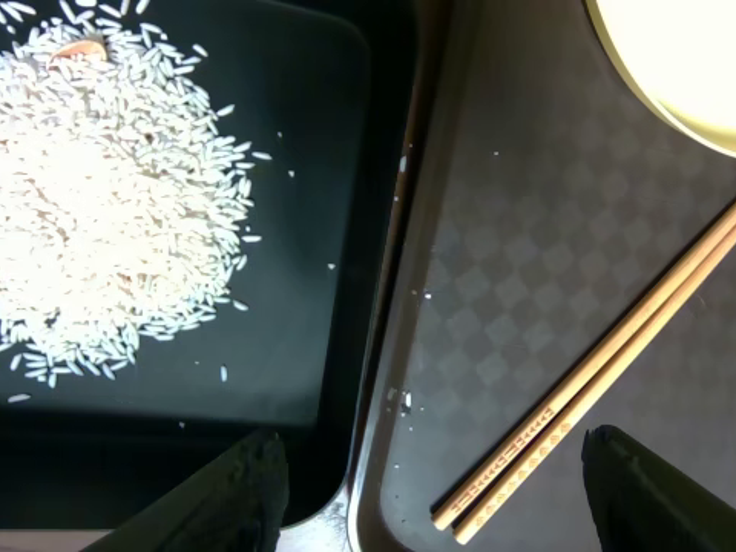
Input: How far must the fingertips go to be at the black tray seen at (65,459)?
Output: The separation between the fingertips and the black tray seen at (65,459) measures 15.3 centimeters.
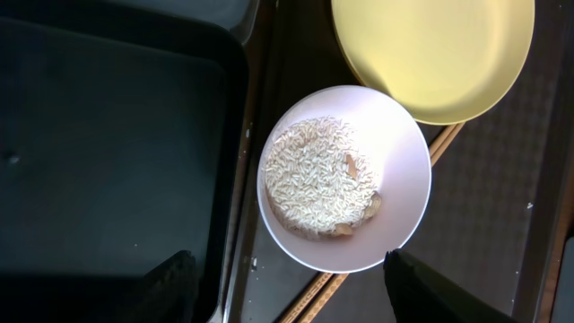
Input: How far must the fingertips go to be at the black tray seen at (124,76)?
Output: The separation between the fingertips and the black tray seen at (124,76) measures 17.1 centimeters.
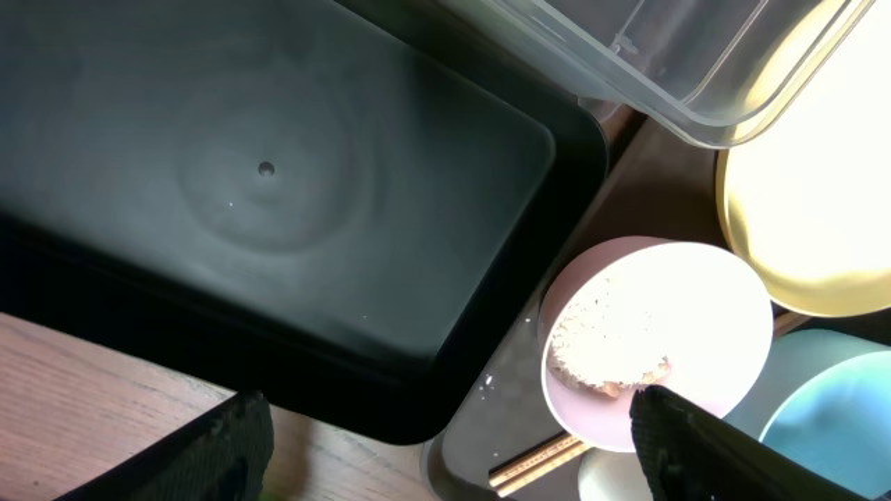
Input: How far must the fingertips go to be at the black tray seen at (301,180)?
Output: The separation between the fingertips and the black tray seen at (301,180) measures 16.2 centimeters.
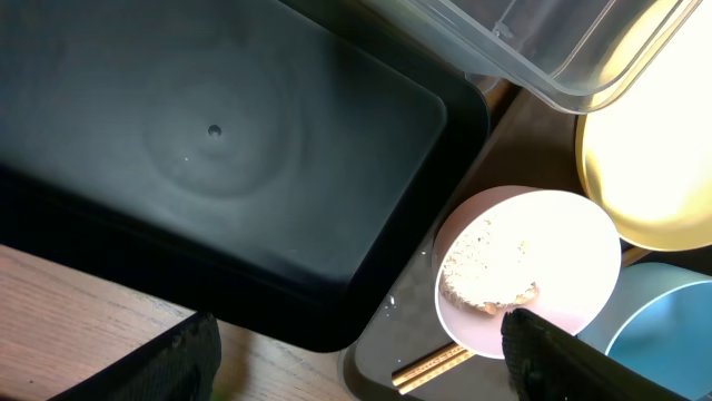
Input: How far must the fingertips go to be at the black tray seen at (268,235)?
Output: The separation between the fingertips and the black tray seen at (268,235) measures 16.1 centimeters.
